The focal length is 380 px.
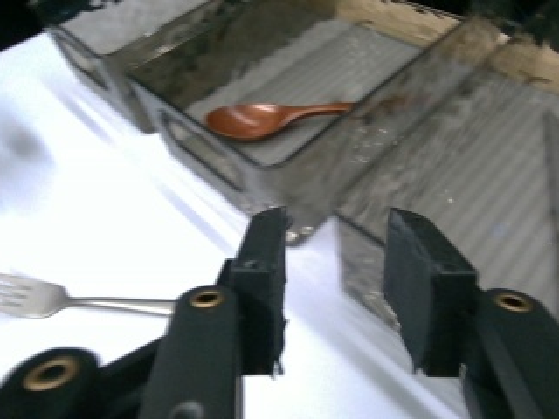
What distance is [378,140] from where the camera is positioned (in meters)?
0.24

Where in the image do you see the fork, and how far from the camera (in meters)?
(41, 295), 0.254 meters

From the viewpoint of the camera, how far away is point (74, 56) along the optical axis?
0.36 m

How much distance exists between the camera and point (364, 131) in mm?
224

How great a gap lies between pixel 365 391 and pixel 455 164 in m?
0.17

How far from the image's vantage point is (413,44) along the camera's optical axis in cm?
35.9

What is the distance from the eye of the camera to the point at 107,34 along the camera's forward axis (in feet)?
1.36

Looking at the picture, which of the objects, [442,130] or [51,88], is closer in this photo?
[442,130]

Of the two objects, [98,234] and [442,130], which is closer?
[442,130]

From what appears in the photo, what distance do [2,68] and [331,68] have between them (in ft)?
1.27

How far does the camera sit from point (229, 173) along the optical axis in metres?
0.25

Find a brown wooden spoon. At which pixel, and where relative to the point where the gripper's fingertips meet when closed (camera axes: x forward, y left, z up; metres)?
[273,119], offset (0.189, 0.019, 0.078)

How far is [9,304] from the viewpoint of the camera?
254 millimetres

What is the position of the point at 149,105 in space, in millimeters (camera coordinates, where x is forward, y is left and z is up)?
(266, 89, 72)

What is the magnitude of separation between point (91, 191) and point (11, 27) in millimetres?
386

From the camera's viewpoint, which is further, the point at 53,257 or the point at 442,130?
the point at 53,257

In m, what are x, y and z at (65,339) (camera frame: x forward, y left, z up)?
(0.233, 0.128, -0.078)

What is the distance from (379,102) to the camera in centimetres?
21.8

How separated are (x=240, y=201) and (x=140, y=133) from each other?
0.14 metres
